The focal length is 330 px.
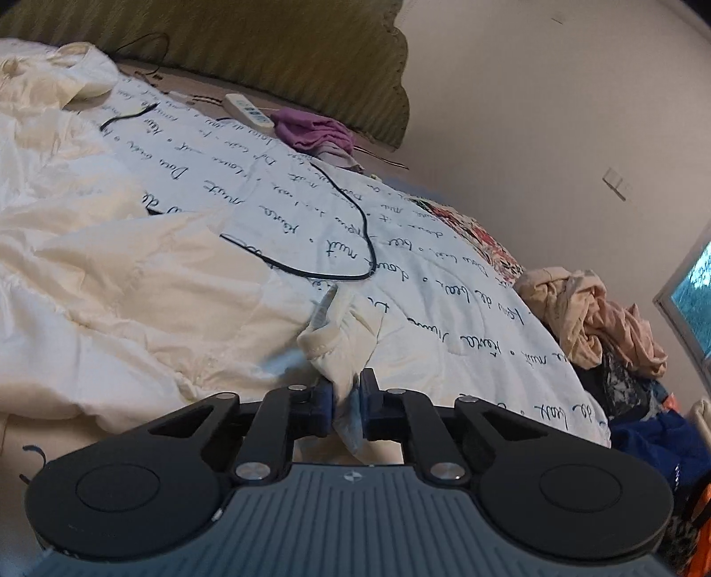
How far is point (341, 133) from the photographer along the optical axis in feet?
2.501

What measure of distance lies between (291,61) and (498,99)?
1.134 metres

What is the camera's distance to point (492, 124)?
1489mm

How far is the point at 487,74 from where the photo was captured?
142.3 cm

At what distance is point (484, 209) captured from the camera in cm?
161.1

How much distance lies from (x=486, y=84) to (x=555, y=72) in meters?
0.423

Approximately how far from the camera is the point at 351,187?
481 millimetres

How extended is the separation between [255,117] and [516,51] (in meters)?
1.642

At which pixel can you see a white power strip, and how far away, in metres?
(247, 109), 0.634 metres

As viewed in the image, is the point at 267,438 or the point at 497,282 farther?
the point at 497,282

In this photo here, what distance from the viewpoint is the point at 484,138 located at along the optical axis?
5.013 ft

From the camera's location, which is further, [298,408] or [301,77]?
[301,77]

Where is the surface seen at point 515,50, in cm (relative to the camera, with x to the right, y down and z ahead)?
(91.3, -139.0, 129.5)

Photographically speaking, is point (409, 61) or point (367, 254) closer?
point (367, 254)

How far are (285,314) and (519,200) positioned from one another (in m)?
1.688

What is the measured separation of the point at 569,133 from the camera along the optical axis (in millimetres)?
1279

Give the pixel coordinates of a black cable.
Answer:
(373, 255)

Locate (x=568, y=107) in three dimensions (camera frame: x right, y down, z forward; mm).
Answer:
(1129, -999, 1241)

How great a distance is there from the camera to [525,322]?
1.109 ft

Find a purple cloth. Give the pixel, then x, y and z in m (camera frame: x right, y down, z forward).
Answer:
(316, 133), at (-0.081, -0.378, 0.691)
